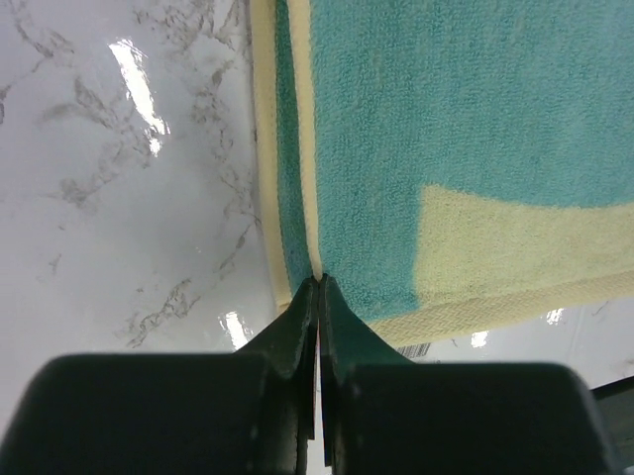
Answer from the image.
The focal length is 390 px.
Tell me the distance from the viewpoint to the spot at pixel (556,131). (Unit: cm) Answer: 14.4 cm
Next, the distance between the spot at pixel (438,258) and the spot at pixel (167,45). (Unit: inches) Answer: 4.8 in
